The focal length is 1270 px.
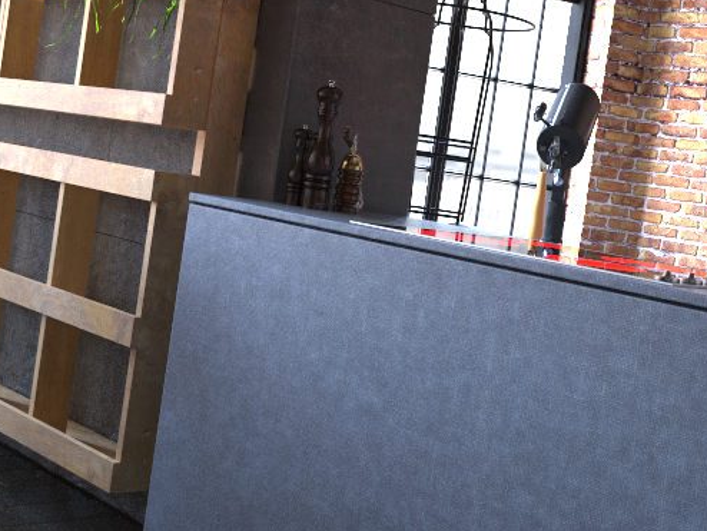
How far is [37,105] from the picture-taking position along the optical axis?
334 cm

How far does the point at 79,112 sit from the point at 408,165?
0.81 metres

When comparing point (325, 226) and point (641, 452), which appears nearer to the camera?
point (641, 452)

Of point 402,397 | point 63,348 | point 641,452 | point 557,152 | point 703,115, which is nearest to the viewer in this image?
point 641,452

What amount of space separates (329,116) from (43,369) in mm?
1058

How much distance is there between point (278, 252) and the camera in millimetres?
2500

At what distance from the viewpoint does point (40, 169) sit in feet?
10.8

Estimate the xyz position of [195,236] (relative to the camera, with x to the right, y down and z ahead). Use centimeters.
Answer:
(-33, -6, 273)

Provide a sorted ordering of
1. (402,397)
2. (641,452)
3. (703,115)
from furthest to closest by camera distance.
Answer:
(703,115)
(402,397)
(641,452)

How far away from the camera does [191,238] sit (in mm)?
2746

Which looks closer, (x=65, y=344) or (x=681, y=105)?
(x=65, y=344)

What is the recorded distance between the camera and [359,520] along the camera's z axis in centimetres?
226

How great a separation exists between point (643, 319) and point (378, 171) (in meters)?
1.35

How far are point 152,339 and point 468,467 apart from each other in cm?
110

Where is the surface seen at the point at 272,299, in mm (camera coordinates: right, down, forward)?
(-155, 66, 2504)

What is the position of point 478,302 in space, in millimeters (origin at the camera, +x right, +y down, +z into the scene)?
(204, 61, 2061)

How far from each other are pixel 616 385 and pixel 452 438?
36 centimetres

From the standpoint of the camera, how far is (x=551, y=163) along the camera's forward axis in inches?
209

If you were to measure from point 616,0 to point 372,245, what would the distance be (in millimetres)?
4616

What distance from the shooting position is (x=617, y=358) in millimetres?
1831

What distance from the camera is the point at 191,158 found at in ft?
10.4

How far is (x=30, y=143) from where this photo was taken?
3.85 m

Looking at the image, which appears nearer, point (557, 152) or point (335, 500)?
point (335, 500)
